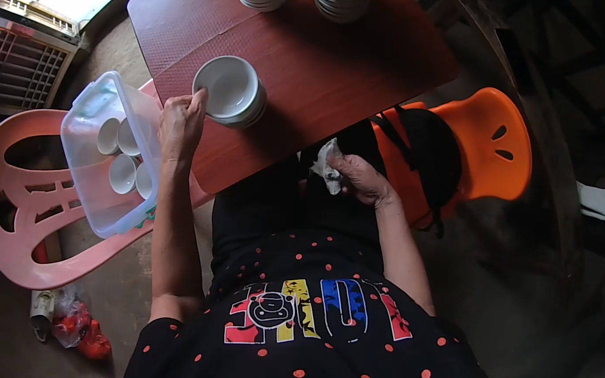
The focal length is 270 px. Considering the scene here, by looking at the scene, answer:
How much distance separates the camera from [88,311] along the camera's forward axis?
1.052 m

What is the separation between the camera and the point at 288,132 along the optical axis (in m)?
0.487

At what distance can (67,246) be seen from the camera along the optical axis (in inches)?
40.60

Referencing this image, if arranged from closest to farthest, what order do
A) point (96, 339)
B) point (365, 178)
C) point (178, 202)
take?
point (178, 202)
point (365, 178)
point (96, 339)

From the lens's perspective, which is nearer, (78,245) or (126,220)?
(126,220)

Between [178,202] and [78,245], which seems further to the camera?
[78,245]

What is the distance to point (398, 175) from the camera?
2.398ft

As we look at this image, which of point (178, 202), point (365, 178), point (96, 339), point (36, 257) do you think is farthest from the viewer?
point (96, 339)

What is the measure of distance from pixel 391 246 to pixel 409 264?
4.5cm

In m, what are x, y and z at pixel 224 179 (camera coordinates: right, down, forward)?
(-0.147, -0.019, 0.497)

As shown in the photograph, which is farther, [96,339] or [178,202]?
[96,339]

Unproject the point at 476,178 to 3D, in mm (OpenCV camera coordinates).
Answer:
(488, -36, 642)

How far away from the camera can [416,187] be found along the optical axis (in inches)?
28.38

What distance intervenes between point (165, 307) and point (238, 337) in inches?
5.43

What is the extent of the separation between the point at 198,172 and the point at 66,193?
38.9 cm

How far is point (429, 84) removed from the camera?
0.476 metres

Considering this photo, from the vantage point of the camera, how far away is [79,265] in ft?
1.318

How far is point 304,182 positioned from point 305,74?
20.1 centimetres

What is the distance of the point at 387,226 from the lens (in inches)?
17.63

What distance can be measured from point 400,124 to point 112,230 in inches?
29.92

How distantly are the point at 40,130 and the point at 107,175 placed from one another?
260mm

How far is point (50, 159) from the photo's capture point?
0.968 m

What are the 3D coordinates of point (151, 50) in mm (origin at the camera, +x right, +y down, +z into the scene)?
(-325, -316, 478)
